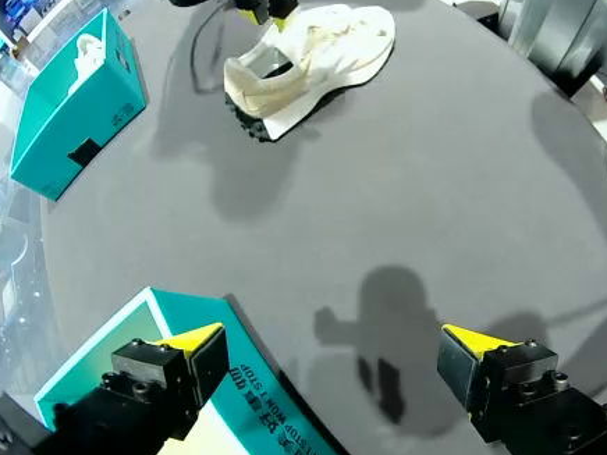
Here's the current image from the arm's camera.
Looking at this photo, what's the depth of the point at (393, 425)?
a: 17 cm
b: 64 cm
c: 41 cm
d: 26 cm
d: 26 cm
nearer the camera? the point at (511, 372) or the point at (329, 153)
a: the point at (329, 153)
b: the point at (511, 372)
b: the point at (511, 372)
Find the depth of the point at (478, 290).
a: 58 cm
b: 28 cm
b: 28 cm
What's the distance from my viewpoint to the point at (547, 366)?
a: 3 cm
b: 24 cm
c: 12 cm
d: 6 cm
d: 6 cm
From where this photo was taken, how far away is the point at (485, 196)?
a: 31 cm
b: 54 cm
a: 31 cm
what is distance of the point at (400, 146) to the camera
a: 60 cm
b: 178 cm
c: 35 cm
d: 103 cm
c: 35 cm
